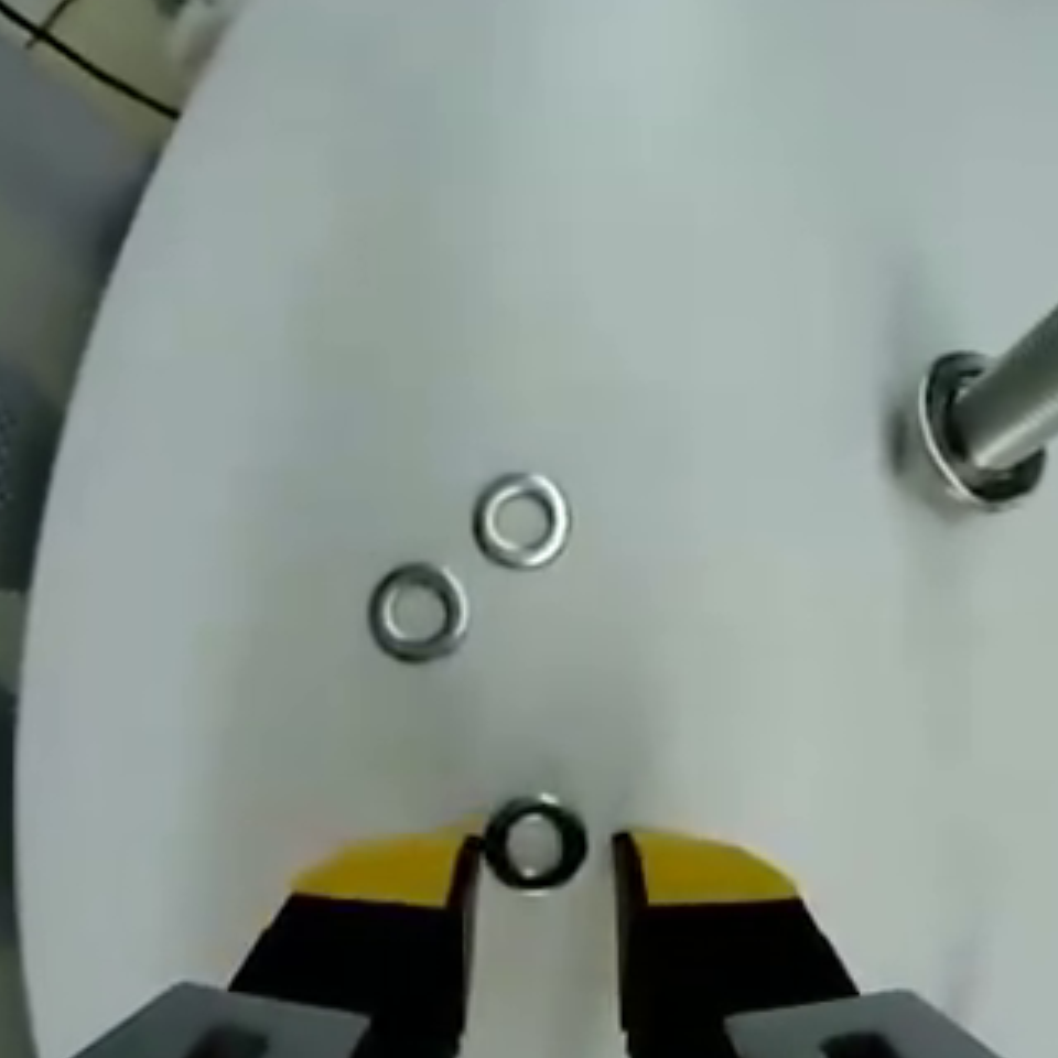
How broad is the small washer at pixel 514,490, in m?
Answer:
Probably around 0.019 meters.
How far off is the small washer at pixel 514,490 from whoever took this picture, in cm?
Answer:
Depth: 13.8 centimeters.
